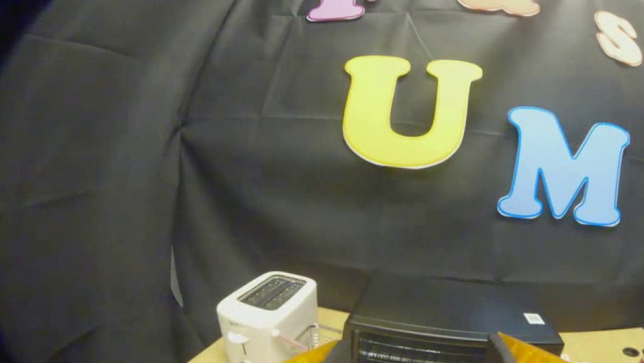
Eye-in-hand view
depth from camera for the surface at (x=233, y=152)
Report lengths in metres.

0.858 metres

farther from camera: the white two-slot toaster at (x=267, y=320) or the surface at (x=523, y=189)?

The surface at (x=523, y=189)

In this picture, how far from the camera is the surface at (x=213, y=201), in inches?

34.6 inches

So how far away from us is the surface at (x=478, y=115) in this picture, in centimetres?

63.8 centimetres

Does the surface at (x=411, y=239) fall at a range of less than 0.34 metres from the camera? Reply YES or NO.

NO

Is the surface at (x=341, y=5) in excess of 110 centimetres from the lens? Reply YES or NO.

NO

